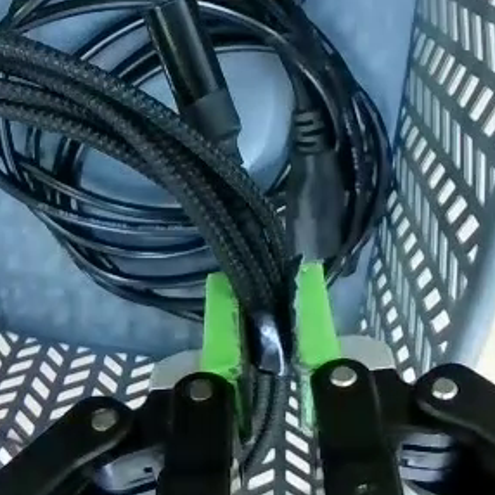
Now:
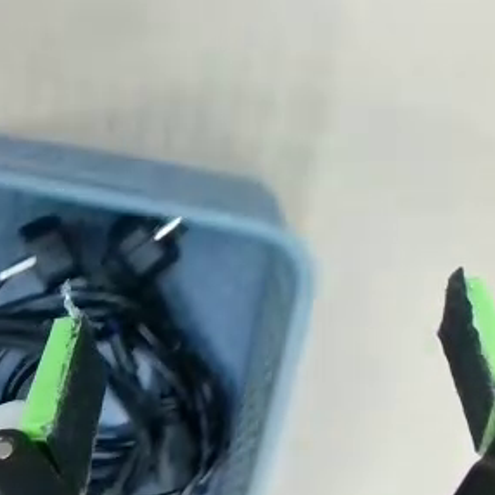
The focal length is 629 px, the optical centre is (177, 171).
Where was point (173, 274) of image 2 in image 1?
out of view
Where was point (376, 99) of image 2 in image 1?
out of view
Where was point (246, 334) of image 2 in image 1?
[402, 23]
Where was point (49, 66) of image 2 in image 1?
out of view
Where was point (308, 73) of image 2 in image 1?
out of view
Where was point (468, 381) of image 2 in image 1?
on the gripper
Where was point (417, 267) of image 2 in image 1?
out of view
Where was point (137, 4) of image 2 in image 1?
out of view
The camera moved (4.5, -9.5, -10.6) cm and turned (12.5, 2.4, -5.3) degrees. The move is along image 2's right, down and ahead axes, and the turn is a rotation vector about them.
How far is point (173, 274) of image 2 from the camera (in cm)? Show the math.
In image 1: out of view, so can't triangulate
Depth by eye ≈ 36.3 cm
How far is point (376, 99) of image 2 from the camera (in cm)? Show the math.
In image 1: out of view, so can't triangulate
Depth by eye ≈ 33.3 cm
